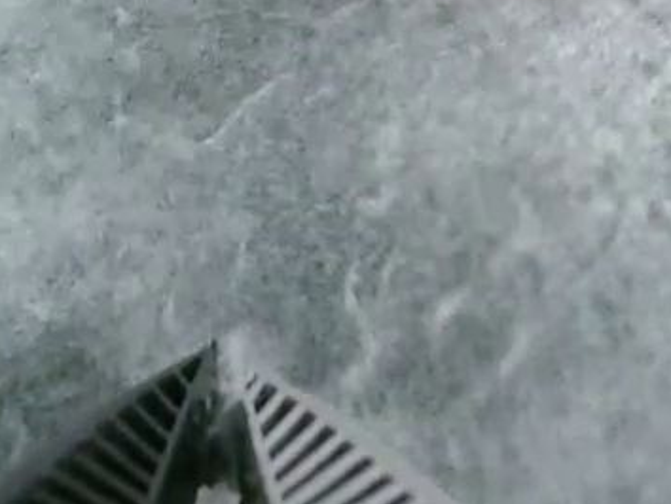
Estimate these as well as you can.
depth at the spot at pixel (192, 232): 7 in
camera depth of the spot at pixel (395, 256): 7 in
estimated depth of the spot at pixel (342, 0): 8 in
